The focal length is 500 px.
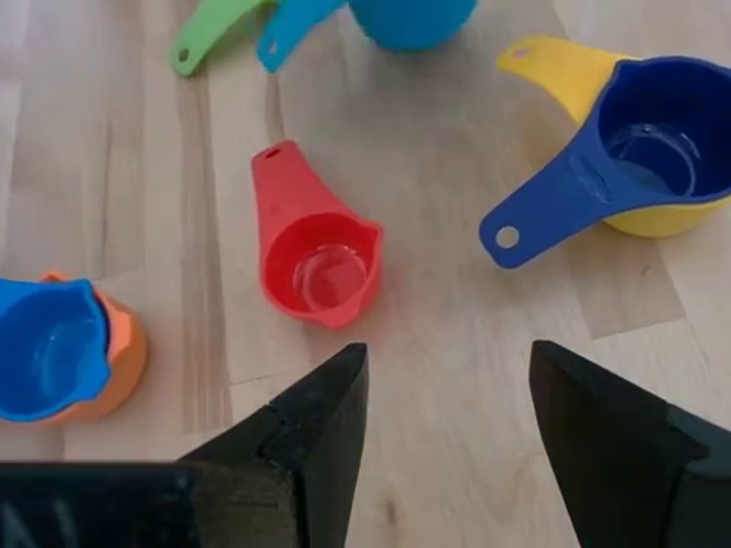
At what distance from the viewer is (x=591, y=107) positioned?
0.222 meters

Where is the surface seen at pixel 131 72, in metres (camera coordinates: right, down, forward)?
(-0.160, -0.139, 0.353)

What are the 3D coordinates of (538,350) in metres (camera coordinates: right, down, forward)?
(0.036, 0.016, 0.101)

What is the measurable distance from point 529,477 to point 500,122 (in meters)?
0.192

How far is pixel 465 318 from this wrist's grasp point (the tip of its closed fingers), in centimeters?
14.4

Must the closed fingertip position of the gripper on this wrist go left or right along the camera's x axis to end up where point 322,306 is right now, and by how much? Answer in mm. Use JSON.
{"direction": "left", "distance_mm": 40}

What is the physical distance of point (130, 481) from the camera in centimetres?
3.7

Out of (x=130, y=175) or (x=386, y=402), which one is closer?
(x=386, y=402)

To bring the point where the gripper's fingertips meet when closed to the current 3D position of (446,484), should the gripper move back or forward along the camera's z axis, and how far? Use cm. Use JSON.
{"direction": "forward", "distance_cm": 11.5}

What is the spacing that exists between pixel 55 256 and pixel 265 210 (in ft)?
0.473

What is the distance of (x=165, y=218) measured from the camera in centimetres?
30.5

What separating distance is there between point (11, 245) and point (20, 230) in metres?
0.011

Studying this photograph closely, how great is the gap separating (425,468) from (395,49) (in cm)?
25.0

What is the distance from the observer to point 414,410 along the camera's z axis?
238 millimetres

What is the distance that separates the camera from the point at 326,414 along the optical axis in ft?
0.235

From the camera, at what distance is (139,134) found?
0.332 m

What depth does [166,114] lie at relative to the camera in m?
0.333

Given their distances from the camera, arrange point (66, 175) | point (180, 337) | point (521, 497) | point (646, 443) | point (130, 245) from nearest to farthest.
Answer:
point (646, 443) → point (521, 497) → point (180, 337) → point (130, 245) → point (66, 175)

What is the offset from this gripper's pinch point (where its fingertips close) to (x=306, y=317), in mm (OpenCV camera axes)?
(-44, 0, 118)

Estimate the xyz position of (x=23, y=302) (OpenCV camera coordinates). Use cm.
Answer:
(-16.5, 1.4, 25.0)

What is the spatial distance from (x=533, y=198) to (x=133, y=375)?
21.6 cm

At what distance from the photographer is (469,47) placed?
0.306 meters

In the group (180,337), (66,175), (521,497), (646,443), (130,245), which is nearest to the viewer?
(646,443)

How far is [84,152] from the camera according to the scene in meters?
0.335

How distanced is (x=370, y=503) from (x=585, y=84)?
8.66 inches

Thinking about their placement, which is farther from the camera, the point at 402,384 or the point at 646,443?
the point at 402,384

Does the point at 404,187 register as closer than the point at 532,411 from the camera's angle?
No
